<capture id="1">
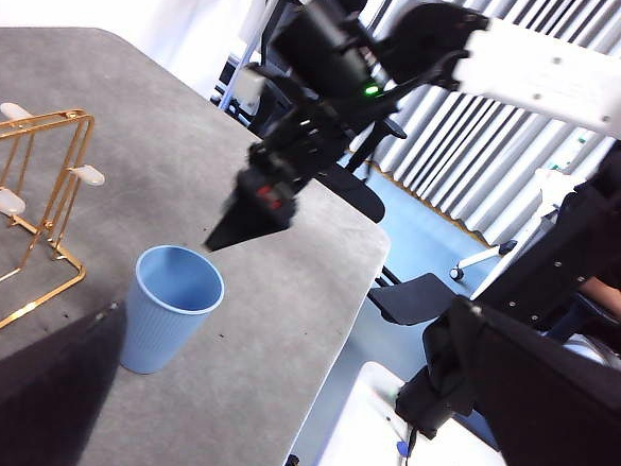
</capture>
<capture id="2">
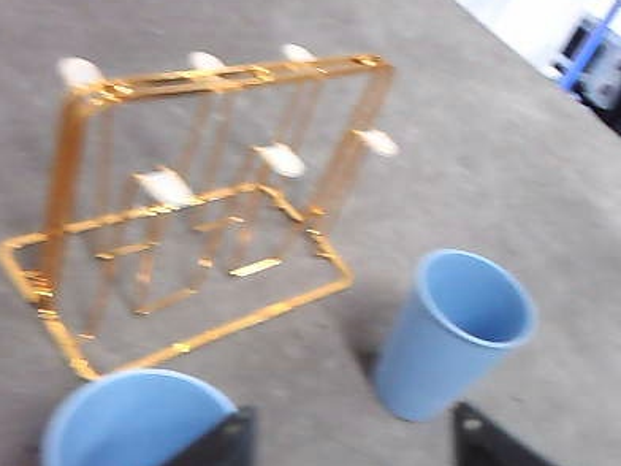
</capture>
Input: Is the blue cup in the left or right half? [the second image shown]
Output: Right
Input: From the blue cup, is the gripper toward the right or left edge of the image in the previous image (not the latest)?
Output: Right
